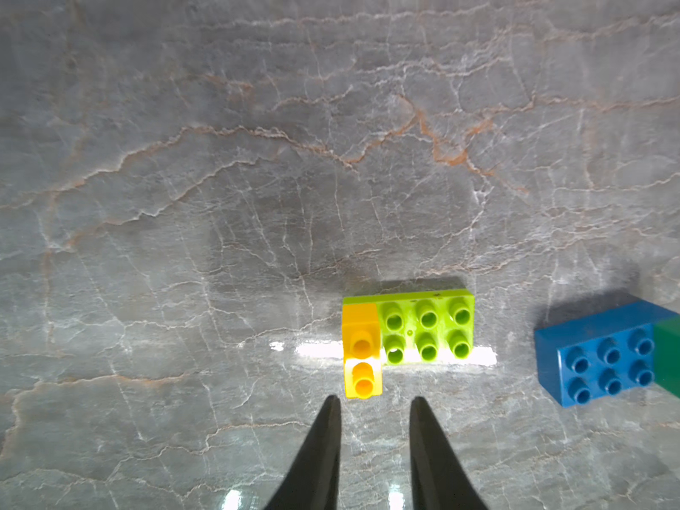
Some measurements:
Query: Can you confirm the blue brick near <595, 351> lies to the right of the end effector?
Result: Yep
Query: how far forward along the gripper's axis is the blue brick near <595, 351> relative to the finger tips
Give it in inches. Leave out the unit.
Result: 1.5
